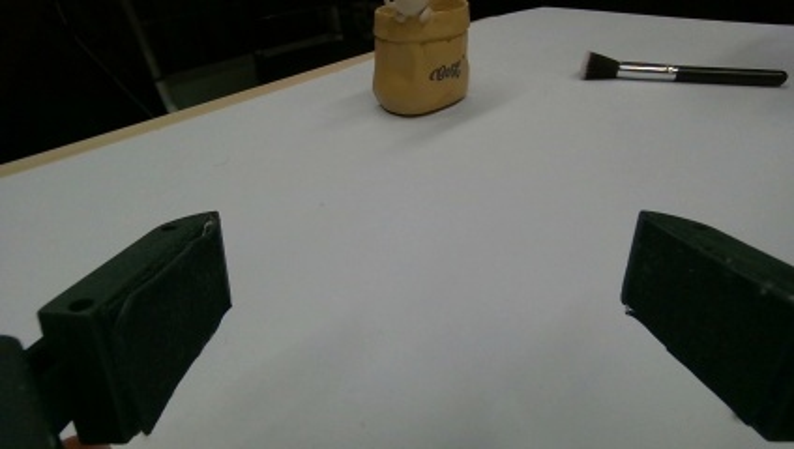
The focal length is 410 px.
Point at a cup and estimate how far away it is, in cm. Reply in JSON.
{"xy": [422, 57], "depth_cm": 31.4}
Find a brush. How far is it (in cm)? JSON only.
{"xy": [684, 72], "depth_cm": 34.5}
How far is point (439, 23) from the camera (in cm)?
30.6
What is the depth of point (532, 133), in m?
0.303
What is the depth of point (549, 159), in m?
0.270
